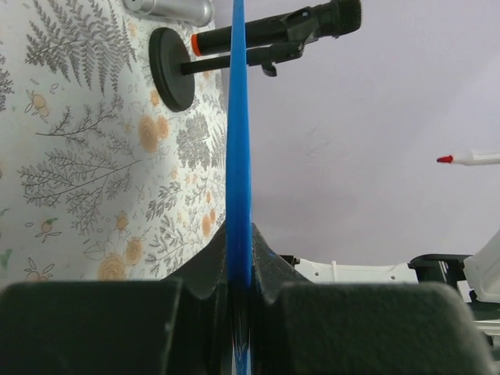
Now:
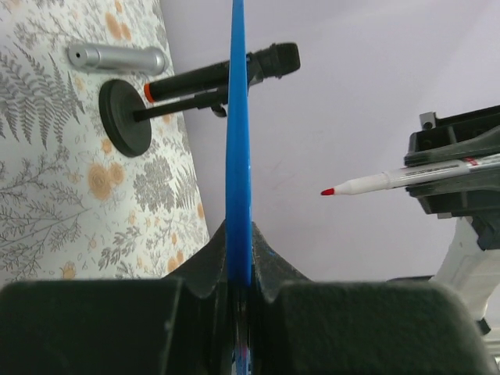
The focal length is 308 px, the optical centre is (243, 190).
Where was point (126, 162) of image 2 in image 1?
[170, 116]
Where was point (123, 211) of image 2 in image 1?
[167, 165]
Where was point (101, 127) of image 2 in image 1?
[150, 78]
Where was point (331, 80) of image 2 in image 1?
[380, 44]
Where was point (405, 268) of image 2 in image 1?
[431, 246]
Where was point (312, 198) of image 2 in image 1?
[346, 167]
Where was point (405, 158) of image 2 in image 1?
moved
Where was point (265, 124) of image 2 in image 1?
[304, 87]
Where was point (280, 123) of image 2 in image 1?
[320, 88]
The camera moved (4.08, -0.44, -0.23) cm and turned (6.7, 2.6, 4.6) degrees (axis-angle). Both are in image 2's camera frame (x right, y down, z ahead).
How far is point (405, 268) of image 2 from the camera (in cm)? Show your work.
In image 1: (431, 246)
Lens distortion: small
Corrected for the turn = (431, 246) rotated by (-6.7, -2.6, -4.6) degrees = (422, 267)
Shift in x = 422 - 405 = 17 px
Pixels from centre = 422 - 243 = 179 px
Depth = (focal length * move right - pixels from centre * move ahead) / shift = (308 * 4.08 - 179 * (-0.23)) / 17 = (1256.64 - (-41.17)) / 17 = 1297.81 / 17 = 76.3 cm
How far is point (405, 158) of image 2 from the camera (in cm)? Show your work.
In image 1: it moved, so can't triangulate
Depth: about 16.1 cm
